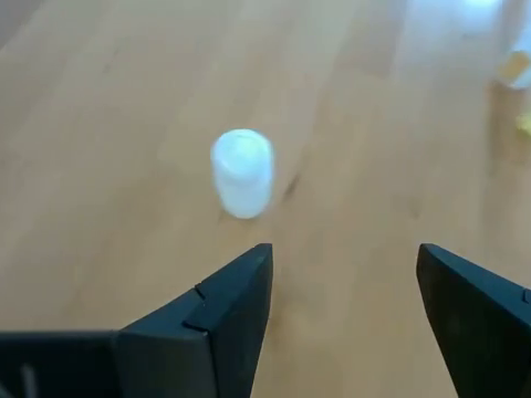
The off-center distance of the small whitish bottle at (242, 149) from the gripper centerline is 4.6 centimeters left.
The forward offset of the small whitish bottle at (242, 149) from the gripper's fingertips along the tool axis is 8.7 centimeters.
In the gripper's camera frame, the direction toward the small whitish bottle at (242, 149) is up.
